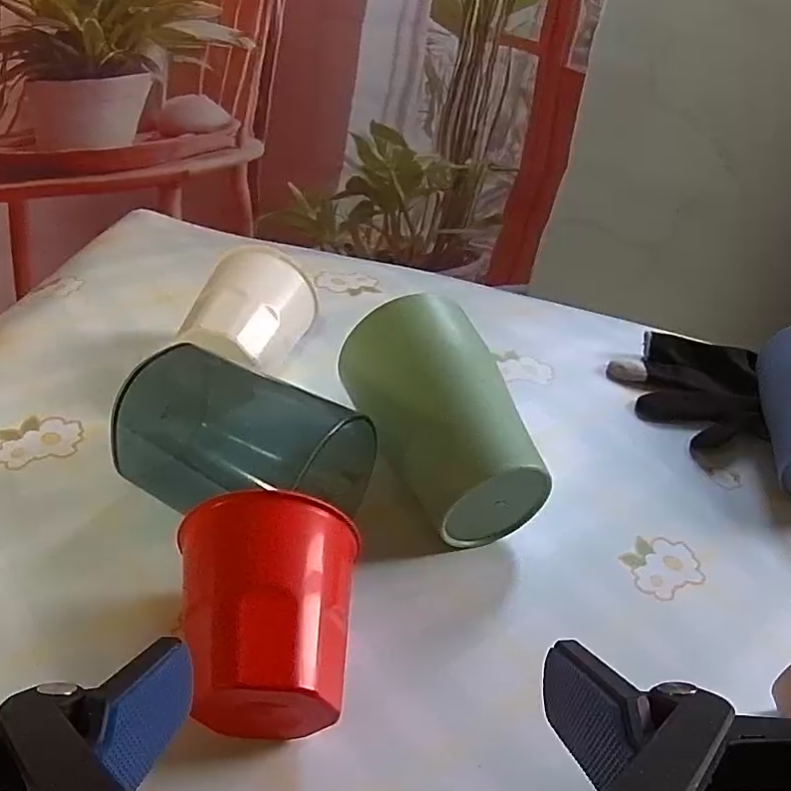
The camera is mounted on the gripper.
whats closer to the camera the red cup at column 270, row 560 or the green cup at column 419, row 372
=> The red cup
How much is the width of the red cup at column 270, row 560?
=> ~5.2 centimetres
What's the z-distance of the beige cup at column 254, row 308 from the camera?
=> ~35.0 centimetres
real length of the red cup at column 270, row 560?
=> ~8.0 centimetres
